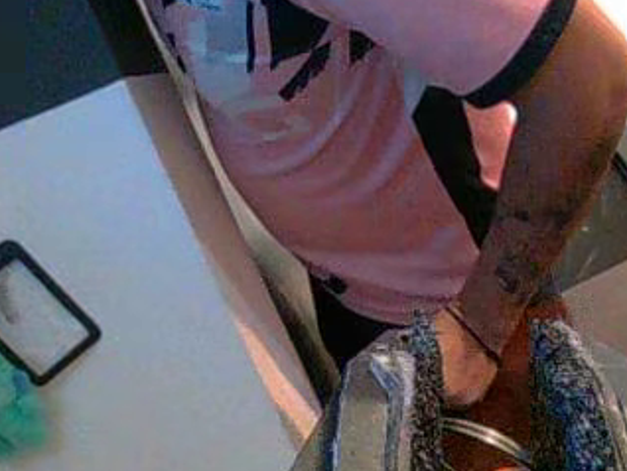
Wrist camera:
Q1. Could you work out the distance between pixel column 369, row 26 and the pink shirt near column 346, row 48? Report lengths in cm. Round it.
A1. About 10 centimeters apart.

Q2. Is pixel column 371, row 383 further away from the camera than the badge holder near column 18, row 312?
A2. No

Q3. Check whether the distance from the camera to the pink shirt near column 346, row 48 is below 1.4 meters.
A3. Yes

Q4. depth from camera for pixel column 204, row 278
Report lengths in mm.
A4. 700 millimeters, roughly.

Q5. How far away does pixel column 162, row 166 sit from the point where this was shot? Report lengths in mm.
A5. Around 682 millimeters.

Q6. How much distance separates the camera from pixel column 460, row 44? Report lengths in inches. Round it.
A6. It's 20 inches away.

